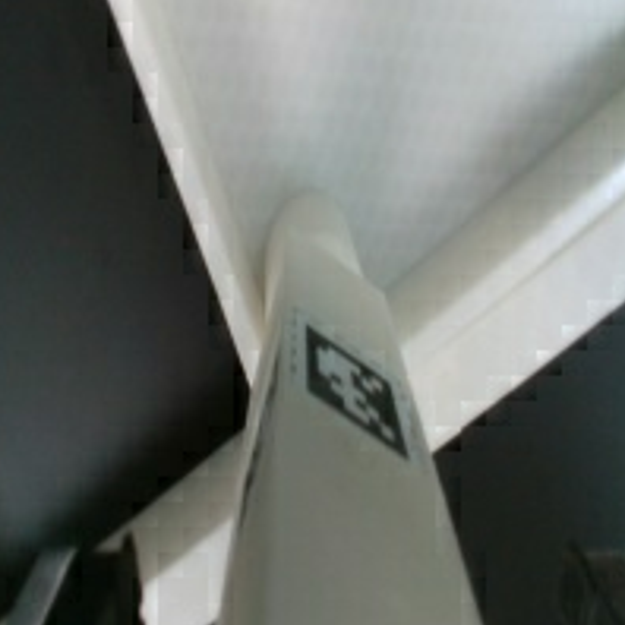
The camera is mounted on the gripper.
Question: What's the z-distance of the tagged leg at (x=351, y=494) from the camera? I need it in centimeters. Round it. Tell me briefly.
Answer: I'd say 8 cm.

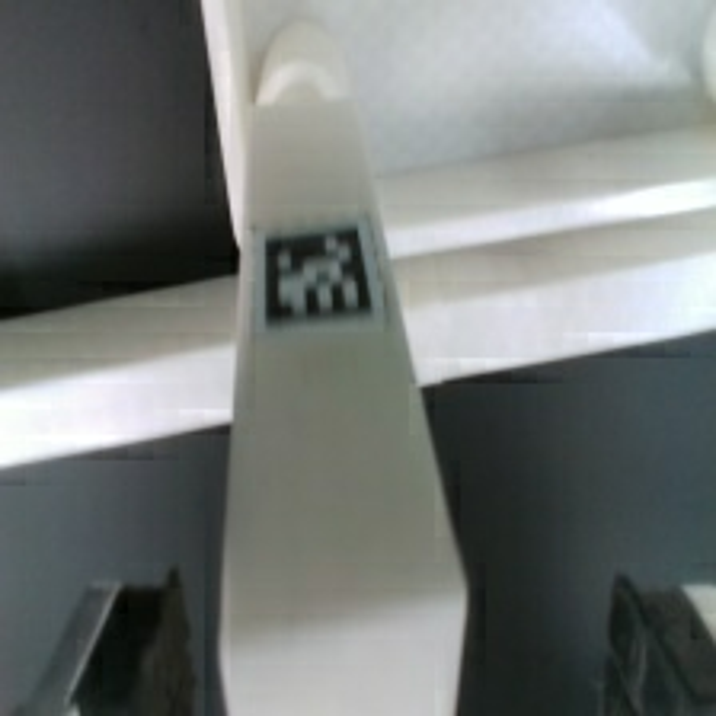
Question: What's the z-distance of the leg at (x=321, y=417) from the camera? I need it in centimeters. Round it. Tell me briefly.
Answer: I'd say 8 cm.

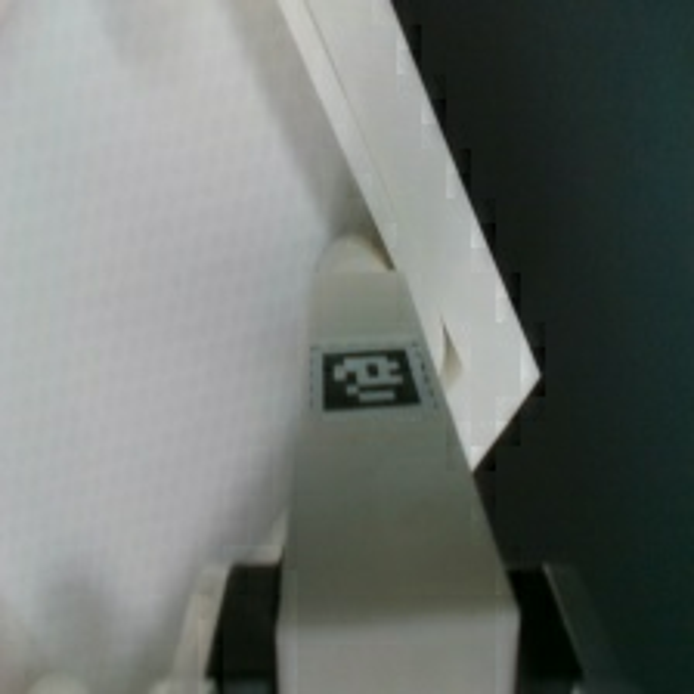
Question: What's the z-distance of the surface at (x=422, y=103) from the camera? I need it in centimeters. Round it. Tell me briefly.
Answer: I'd say 16 cm.

